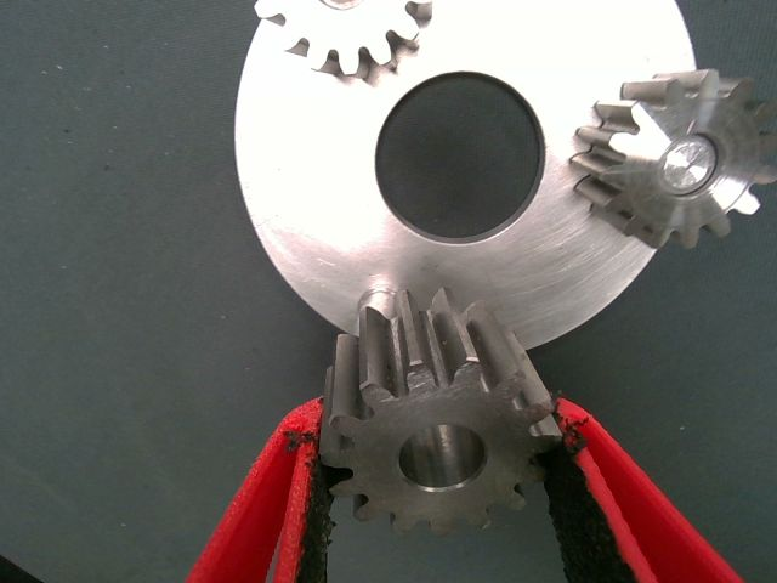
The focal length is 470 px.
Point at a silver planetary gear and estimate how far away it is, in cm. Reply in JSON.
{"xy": [438, 403], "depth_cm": 7.6}
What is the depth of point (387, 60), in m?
0.105
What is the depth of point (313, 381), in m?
0.182
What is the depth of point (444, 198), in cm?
15.1
